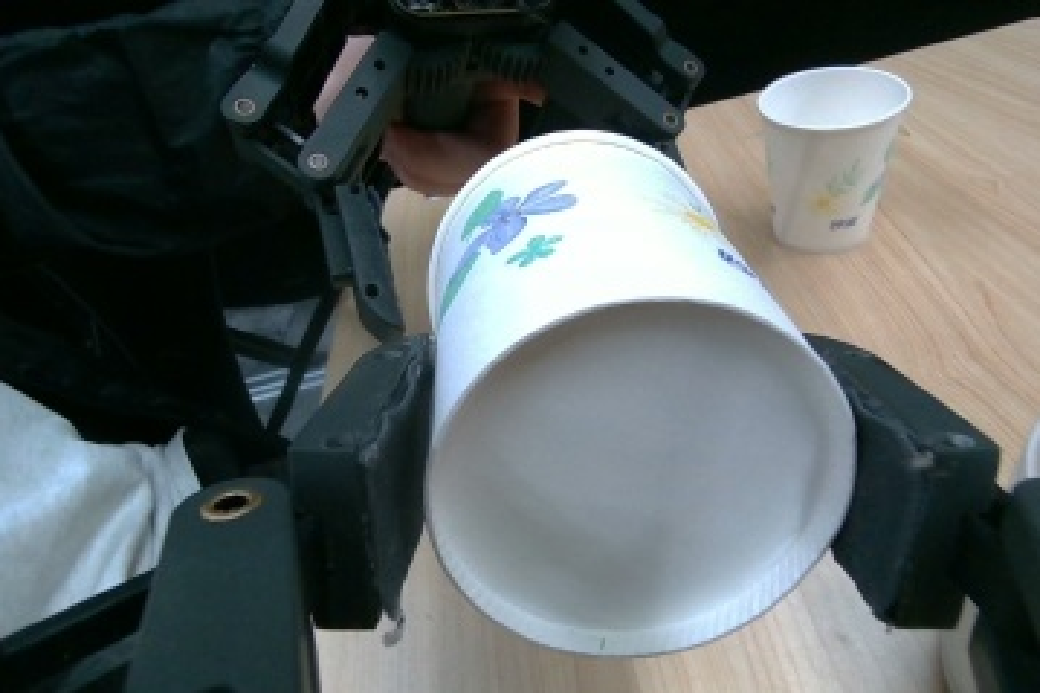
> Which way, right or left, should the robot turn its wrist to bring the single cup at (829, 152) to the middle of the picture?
right
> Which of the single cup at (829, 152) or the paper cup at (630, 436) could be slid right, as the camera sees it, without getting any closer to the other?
the single cup
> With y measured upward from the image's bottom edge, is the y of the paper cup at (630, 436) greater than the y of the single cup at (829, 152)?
no
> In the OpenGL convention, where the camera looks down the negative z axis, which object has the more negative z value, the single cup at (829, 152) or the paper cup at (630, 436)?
the single cup
